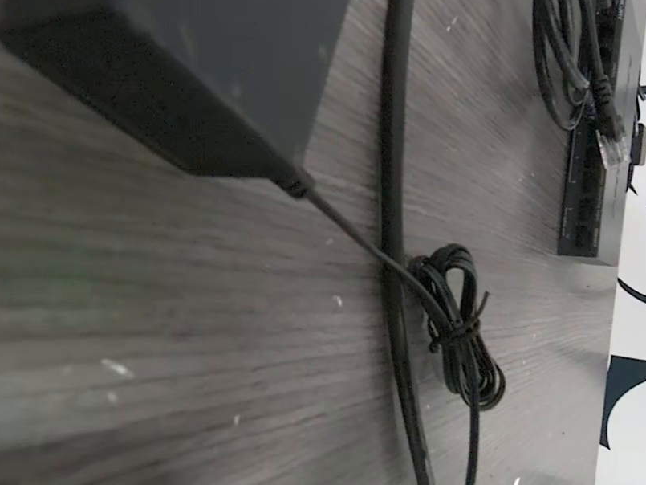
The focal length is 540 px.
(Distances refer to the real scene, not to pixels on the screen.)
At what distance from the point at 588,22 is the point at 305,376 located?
10.10 inches

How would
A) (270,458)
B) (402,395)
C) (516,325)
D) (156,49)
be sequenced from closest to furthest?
(156,49) < (270,458) < (402,395) < (516,325)

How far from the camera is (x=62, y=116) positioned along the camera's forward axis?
8.0 centimetres

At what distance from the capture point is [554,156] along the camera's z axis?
312mm

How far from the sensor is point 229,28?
2.77 inches

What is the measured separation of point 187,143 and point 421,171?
0.102 metres

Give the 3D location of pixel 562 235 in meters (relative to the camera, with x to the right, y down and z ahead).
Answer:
(0.156, -0.004, 0.336)

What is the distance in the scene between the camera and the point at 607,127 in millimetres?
277

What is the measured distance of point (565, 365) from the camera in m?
0.392

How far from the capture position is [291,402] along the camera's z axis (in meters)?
0.124

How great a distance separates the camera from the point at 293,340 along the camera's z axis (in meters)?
0.124

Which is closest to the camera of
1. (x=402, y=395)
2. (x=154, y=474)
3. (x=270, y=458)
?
(x=154, y=474)

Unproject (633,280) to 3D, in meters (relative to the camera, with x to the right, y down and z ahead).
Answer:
(0.402, 0.047, 0.658)

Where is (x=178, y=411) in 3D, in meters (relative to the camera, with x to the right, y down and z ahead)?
(-0.026, 0.029, 0.098)

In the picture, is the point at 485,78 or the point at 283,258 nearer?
the point at 283,258

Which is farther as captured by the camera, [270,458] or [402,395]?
[402,395]

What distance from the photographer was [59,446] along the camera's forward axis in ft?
0.266

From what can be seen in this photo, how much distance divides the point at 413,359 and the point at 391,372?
0.014 metres

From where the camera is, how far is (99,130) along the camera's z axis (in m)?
0.085

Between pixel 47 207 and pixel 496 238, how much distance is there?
0.641 feet

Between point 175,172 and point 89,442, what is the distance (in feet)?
0.141

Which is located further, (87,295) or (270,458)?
(270,458)

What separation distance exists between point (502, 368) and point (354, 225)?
0.158 meters
